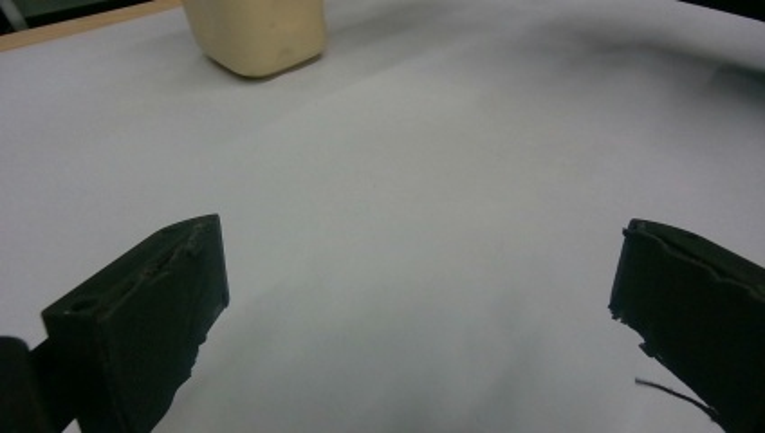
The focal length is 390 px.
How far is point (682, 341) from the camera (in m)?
0.071
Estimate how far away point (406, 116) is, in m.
0.263
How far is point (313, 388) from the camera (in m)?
0.140
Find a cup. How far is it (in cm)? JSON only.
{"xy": [257, 35], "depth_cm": 25.9}
